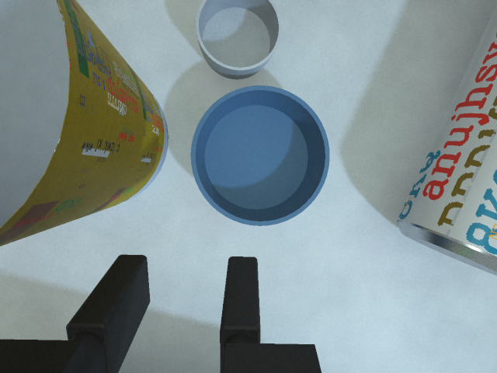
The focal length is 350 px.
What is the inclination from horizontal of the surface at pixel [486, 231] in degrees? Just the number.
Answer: 19
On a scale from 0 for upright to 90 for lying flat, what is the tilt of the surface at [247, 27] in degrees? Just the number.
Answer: 90
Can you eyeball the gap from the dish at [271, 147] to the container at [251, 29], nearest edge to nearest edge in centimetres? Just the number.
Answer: 0.7
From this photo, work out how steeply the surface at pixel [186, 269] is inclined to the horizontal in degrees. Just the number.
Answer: 0
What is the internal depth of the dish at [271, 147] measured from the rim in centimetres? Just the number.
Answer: 1.7
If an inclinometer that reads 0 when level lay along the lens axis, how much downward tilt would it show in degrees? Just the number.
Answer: 84
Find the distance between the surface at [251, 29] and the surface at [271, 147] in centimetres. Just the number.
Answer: 5.8
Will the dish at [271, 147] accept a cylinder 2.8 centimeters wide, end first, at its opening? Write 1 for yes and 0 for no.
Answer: 1
